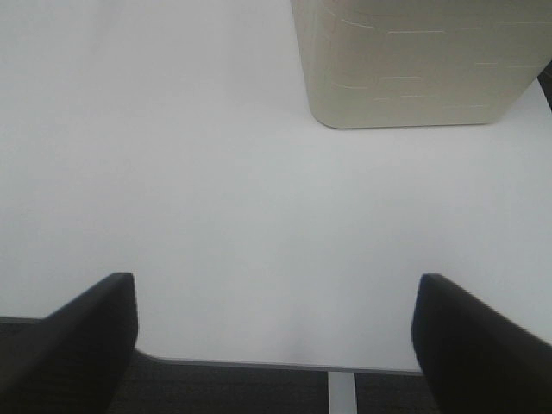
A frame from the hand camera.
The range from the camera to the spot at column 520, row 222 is 40.2 centimeters.
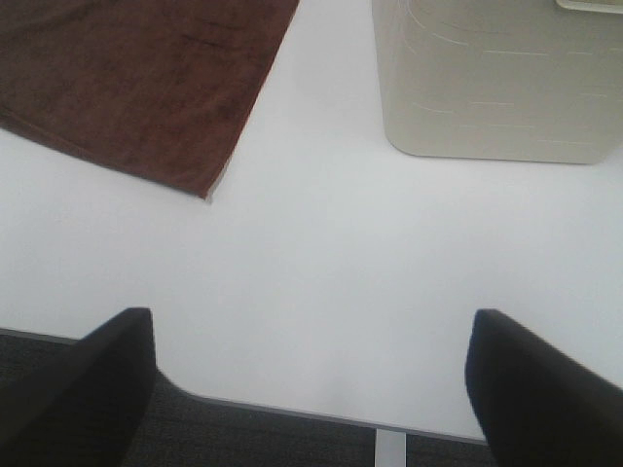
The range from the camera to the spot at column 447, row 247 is 40.4 centimeters.
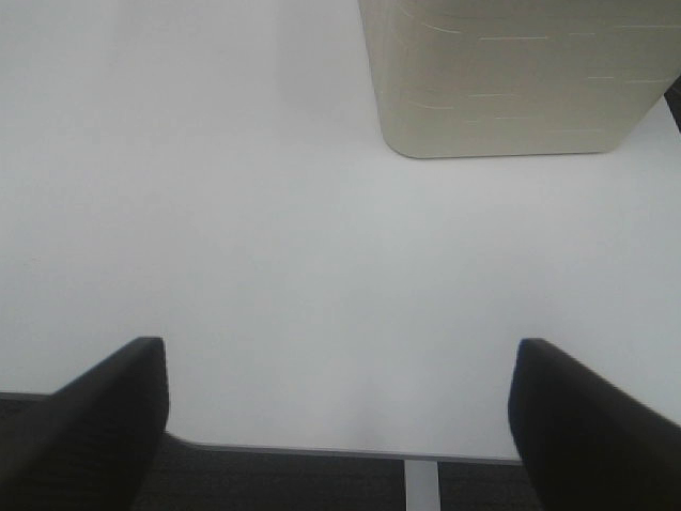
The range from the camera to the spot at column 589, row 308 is 38.8 centimeters.
